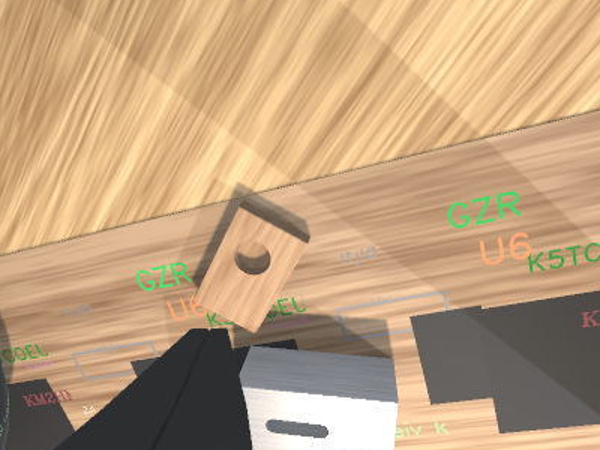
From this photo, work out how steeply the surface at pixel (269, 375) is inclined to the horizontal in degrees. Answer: 90
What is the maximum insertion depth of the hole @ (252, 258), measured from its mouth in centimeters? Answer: 0.8
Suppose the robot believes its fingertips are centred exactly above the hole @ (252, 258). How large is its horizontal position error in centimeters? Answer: 2.6
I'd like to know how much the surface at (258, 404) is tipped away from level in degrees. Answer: 0
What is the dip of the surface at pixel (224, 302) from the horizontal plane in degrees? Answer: 0
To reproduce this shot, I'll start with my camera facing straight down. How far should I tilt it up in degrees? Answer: 23
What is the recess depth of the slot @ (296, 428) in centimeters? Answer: 0.7
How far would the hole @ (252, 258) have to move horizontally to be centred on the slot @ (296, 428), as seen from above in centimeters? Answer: 9.7
